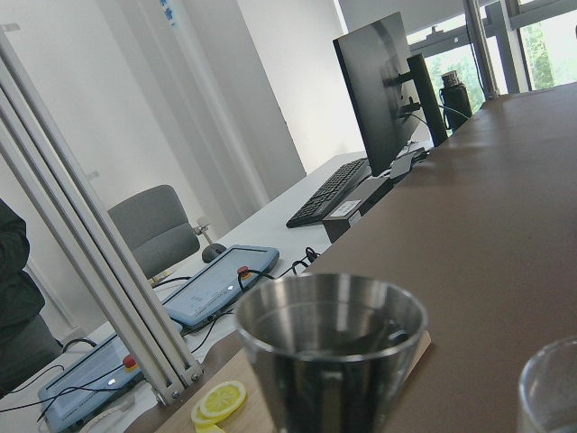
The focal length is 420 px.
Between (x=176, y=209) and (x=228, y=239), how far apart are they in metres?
1.016

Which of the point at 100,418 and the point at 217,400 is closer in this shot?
the point at 217,400

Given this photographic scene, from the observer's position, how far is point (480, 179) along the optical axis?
0.809 metres

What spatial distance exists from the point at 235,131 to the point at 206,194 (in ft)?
1.762

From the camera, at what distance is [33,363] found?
1.370 meters

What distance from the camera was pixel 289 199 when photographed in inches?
60.69

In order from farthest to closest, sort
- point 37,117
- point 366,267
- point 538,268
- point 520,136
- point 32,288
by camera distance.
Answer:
point 32,288 > point 520,136 > point 366,267 > point 538,268 > point 37,117

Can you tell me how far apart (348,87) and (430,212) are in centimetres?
33.2

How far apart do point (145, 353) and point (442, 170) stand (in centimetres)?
70.7

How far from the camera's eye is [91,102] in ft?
7.755

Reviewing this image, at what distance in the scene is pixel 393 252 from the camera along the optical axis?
698 millimetres

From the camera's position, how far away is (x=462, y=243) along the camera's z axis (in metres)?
0.640

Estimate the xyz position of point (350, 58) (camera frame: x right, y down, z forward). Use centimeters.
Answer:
(13.3, -34.9, 91.0)

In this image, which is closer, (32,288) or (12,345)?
(12,345)

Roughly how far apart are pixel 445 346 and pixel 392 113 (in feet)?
2.423

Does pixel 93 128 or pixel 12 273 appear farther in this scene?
pixel 93 128

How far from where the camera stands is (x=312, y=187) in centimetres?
156.7

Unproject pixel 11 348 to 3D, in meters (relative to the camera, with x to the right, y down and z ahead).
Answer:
(-0.882, 0.412, 1.324)

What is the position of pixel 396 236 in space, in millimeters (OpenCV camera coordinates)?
(190, 32, 743)

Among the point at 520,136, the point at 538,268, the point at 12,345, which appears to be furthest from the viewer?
the point at 12,345

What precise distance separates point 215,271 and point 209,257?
15.4cm

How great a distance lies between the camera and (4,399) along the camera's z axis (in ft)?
3.364

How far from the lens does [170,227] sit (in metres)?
2.337
